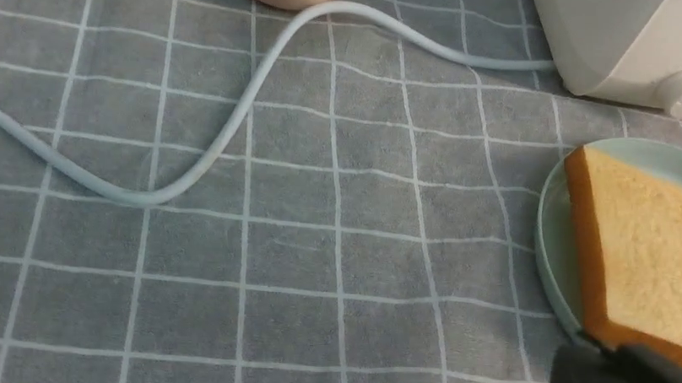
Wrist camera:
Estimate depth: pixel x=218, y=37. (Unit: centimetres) Close to 43.0 centimetres.
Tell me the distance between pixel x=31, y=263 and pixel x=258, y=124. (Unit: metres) The distance is about 0.140 metres.
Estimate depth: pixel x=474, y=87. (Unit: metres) The depth is 0.467 metres.
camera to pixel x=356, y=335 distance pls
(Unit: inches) That's 13.7 inches.
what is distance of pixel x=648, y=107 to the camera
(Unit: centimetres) 50.1 centimetres from the camera.
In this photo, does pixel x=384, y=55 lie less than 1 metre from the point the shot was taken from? Yep.
